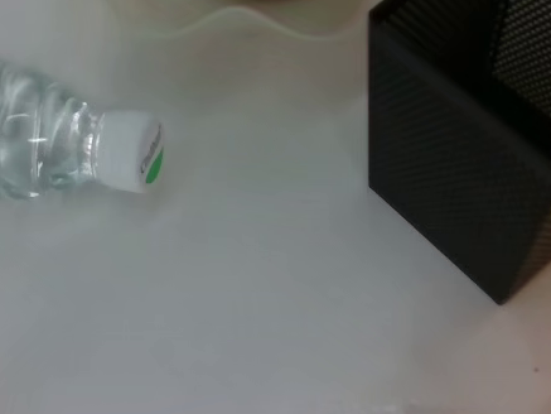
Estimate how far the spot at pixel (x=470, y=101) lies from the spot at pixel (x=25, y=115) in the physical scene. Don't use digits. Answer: Seven inches
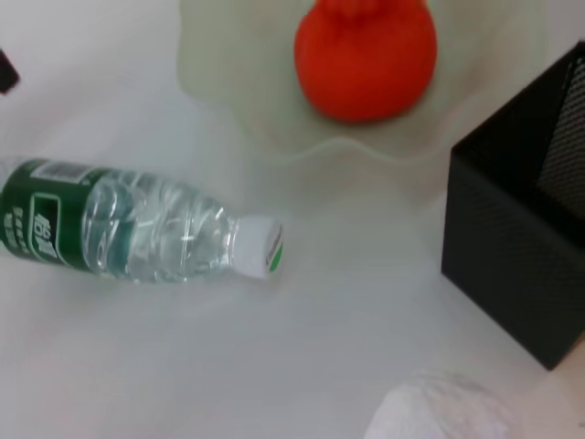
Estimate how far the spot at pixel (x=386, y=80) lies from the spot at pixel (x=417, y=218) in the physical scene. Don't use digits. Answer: Three inches
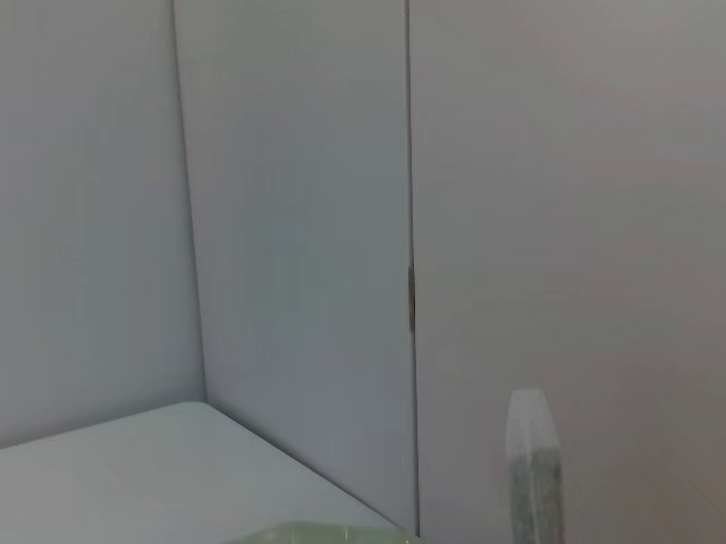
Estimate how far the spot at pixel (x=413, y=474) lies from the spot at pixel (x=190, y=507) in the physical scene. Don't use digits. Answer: Eight inches
